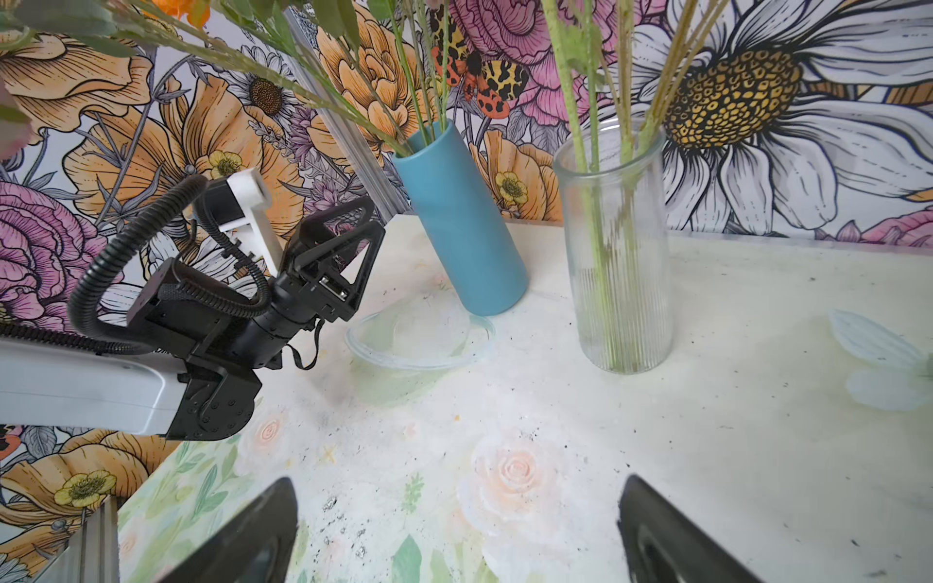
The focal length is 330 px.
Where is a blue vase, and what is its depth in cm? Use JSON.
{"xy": [448, 191], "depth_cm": 33.6}
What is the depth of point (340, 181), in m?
0.70
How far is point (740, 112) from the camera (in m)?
0.31
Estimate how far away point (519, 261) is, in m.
0.42
